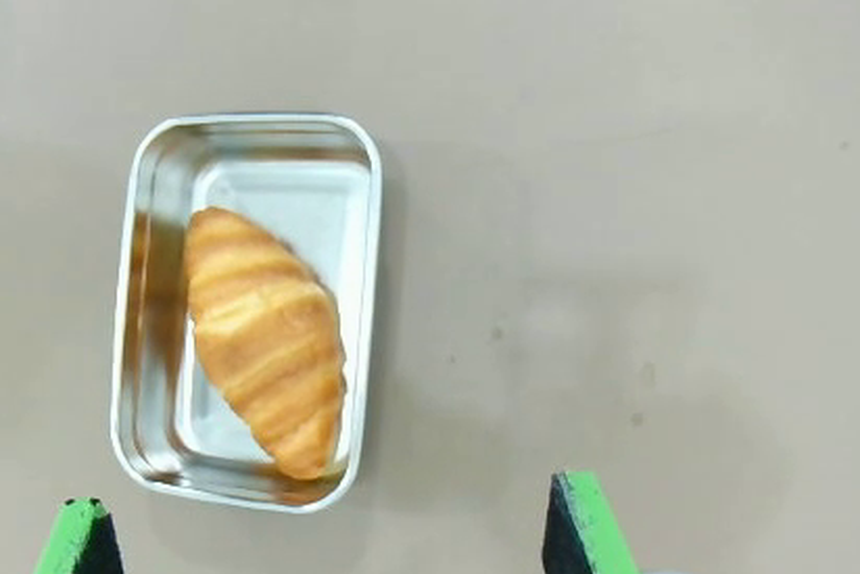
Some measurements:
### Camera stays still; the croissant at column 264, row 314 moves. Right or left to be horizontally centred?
right

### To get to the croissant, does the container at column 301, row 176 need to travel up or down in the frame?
down

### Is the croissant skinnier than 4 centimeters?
no

